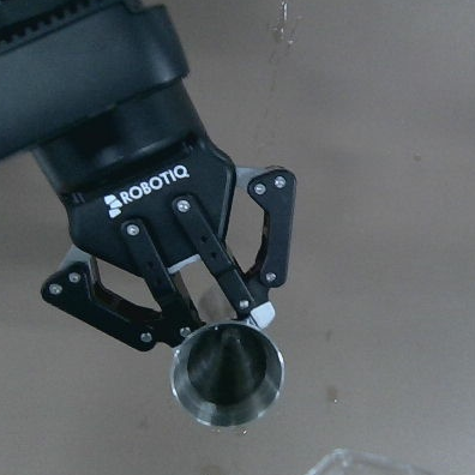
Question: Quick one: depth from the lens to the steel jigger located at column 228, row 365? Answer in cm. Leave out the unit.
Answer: 26.0

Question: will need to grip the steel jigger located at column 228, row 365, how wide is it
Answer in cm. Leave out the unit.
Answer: 4.8

